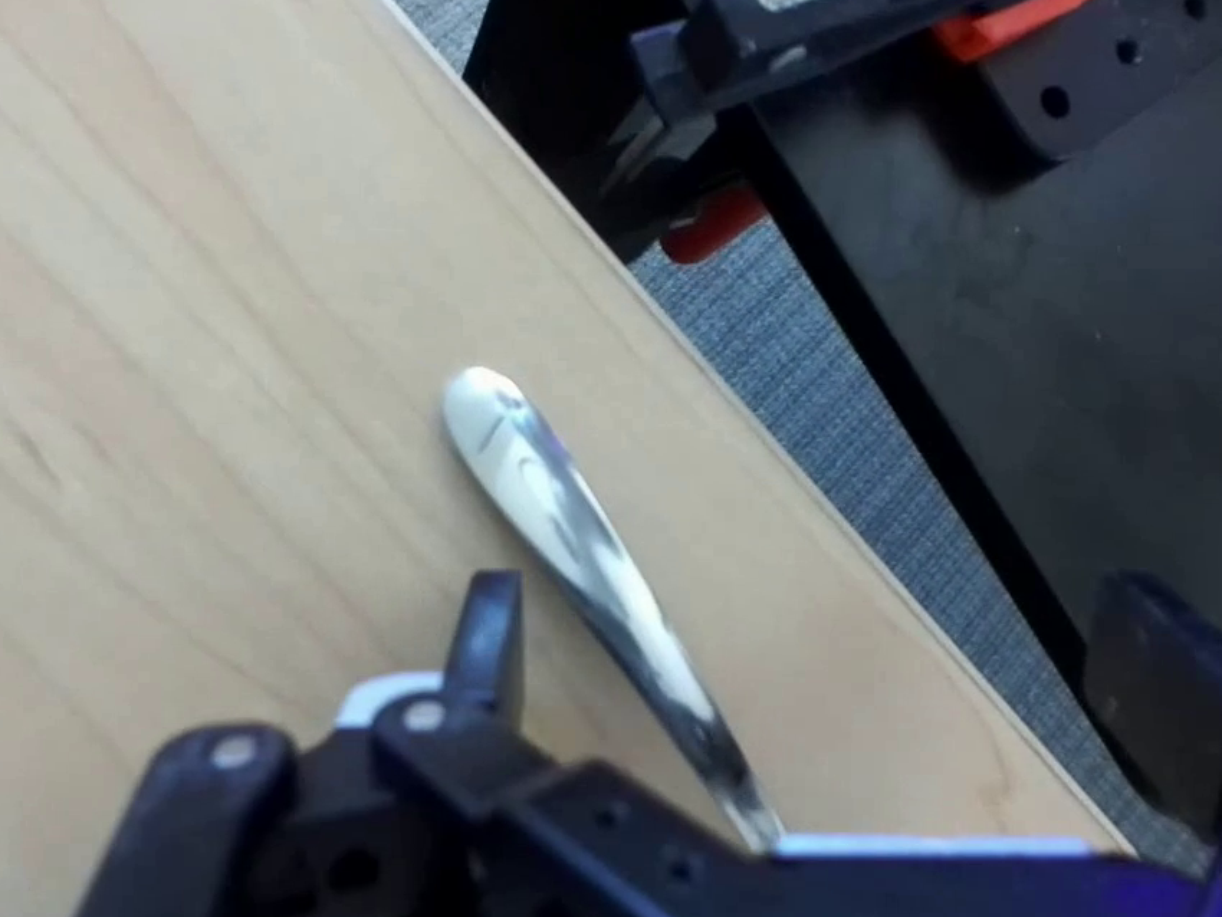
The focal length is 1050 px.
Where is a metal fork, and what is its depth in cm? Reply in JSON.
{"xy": [600, 568], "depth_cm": 16.1}
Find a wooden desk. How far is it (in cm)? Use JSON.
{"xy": [38, 400], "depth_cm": 14.6}
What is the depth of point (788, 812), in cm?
17.5
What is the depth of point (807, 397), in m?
1.01
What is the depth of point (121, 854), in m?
0.09
